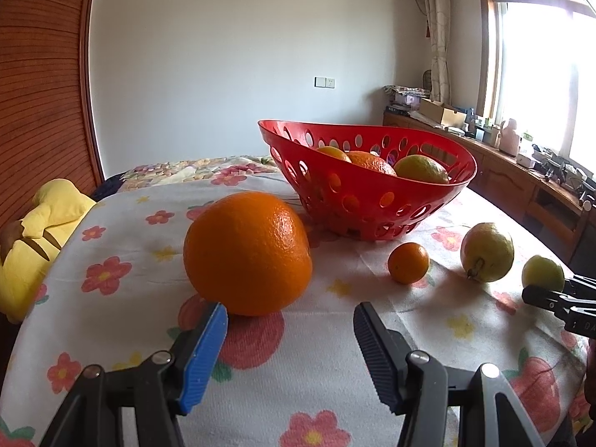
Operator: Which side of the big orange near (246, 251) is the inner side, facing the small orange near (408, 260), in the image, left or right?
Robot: right
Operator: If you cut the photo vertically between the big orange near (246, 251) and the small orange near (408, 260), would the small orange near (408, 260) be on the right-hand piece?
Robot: yes
